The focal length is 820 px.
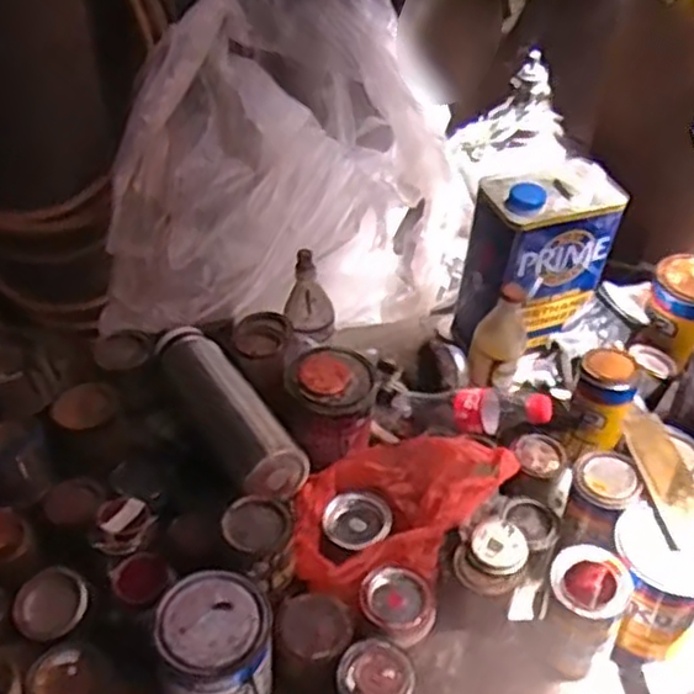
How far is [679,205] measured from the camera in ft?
4.294

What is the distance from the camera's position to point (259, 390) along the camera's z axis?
93.6 centimetres

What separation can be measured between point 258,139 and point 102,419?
1.580 ft

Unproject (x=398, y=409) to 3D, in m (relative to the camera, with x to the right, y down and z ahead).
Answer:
(0.066, 0.080, 1.044)

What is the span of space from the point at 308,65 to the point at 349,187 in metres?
0.245

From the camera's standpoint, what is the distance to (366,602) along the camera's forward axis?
82.1 centimetres

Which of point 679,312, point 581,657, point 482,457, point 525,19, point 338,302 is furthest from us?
point 525,19

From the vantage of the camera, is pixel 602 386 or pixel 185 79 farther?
pixel 185 79

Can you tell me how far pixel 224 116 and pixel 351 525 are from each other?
0.627 metres

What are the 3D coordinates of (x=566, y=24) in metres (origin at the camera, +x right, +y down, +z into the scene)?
(0.383, -0.564, 1.443)

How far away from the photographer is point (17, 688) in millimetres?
745

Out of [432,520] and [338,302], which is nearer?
[432,520]

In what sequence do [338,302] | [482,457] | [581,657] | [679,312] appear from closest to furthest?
1. [581,657]
2. [482,457]
3. [679,312]
4. [338,302]

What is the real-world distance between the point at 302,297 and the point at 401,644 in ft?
1.495

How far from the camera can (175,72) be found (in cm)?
115.3

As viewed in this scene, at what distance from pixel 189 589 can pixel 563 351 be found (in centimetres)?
58.6

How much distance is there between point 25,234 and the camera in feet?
3.979

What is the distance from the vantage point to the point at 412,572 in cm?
85.3

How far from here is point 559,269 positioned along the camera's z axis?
3.446ft

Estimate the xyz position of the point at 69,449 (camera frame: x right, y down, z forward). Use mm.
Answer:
(-308, 114, 913)

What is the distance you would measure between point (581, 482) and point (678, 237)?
2.146 ft

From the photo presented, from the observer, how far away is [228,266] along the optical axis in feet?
3.566

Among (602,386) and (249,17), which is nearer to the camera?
(602,386)
